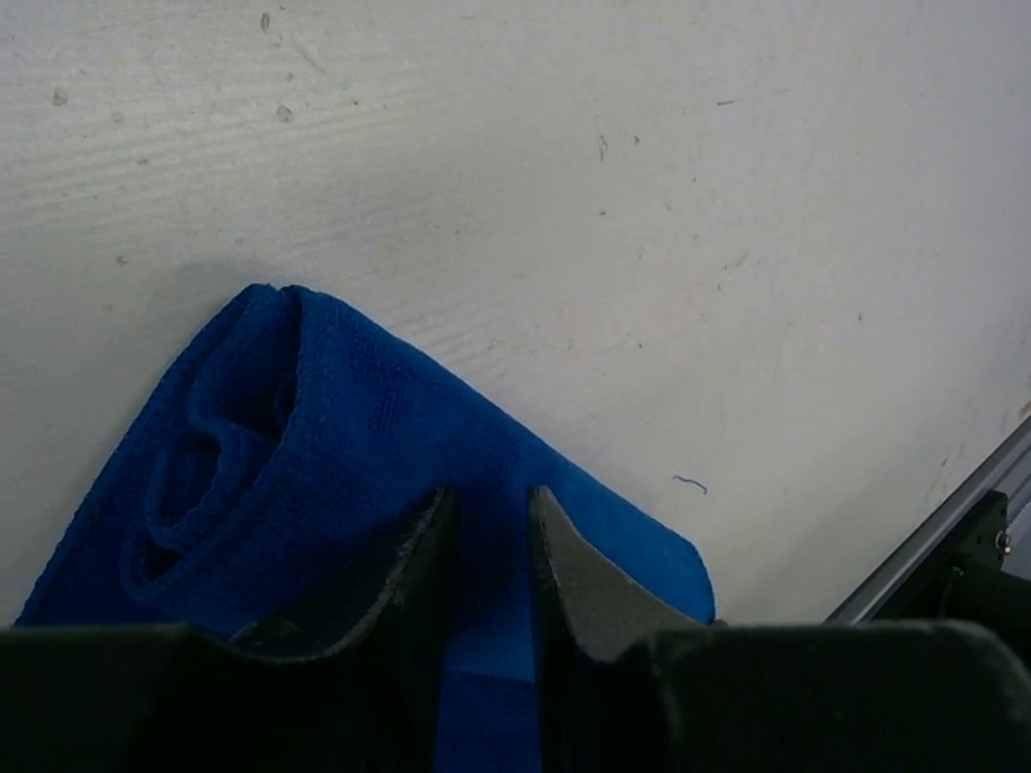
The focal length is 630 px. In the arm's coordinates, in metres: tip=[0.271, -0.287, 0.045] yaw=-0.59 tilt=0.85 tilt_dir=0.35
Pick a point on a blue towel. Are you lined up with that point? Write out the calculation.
Blue towel: at (298, 425)
Spot straight below the gripper: (491, 495)
Offset right in the picture: about -0.044 m
Offset up in the picture: about 0.023 m
Picture right, in the arm's axes = (cos(yaw), sin(yaw)) = (cos(-0.59), sin(-0.59)) = (0.831, -0.556)
Picture up, in the arm's axes = (-sin(yaw), cos(yaw)) = (0.556, 0.831)
Move = offset right * picture right + offset up * picture up = -0.044 * (0.831, -0.556) + 0.023 * (0.556, 0.831) = (-0.024, 0.044) m
New position = tip + move = (0.271, -0.287) + (-0.024, 0.044) = (0.247, -0.243) m
Distance to move = sqrt((-0.024)^2 + 0.044^2) = 0.050 m
Lined up (within 0.02 m)? 0.050 >= 0.02, so no
